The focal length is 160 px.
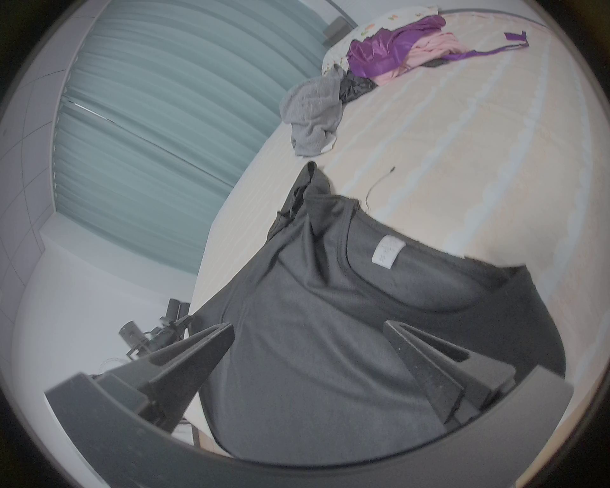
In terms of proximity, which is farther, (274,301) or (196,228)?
(196,228)

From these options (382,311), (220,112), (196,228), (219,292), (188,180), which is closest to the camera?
(382,311)

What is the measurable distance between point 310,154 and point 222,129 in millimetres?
1310

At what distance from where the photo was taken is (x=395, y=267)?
0.437 ft

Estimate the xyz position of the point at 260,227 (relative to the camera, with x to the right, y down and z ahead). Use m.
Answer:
(-0.108, -0.042, 0.398)

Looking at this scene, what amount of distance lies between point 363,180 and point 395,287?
0.466 ft

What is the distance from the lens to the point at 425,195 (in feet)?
0.439

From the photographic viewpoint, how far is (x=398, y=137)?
7.11 inches

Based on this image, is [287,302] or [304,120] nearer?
[287,302]

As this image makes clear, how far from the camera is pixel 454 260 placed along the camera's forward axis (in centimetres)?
9.8

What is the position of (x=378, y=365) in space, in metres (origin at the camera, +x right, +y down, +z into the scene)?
(0.059, 0.096, 0.105)

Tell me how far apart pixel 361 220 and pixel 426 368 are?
15.4 cm

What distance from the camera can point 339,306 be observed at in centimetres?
15.3

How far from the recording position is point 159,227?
157.0 centimetres

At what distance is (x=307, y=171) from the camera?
0.281 meters

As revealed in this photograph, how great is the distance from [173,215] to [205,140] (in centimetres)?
92.4

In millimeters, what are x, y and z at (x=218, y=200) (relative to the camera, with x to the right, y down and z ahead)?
(-896, -454, 1561)

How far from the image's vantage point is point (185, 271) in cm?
218.6

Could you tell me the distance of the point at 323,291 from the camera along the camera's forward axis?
0.169 metres

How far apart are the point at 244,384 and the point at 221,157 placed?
1.611 m

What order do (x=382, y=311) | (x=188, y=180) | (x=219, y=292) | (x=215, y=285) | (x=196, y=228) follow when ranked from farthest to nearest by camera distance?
1. (x=196, y=228)
2. (x=188, y=180)
3. (x=215, y=285)
4. (x=219, y=292)
5. (x=382, y=311)

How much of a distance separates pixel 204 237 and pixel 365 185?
2104mm

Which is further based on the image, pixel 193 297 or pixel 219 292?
pixel 193 297
